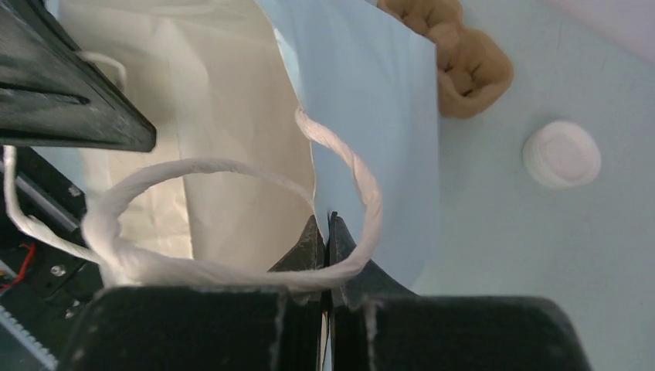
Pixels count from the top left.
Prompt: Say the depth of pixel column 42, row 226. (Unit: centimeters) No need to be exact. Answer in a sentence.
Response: The depth of pixel column 42, row 226 is 41 centimeters.

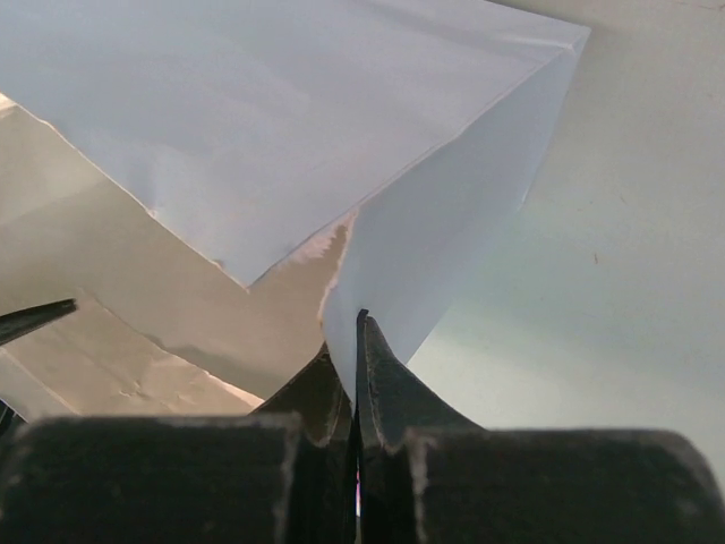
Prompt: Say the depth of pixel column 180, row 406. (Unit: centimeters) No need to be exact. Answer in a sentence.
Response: The depth of pixel column 180, row 406 is 20 centimeters.

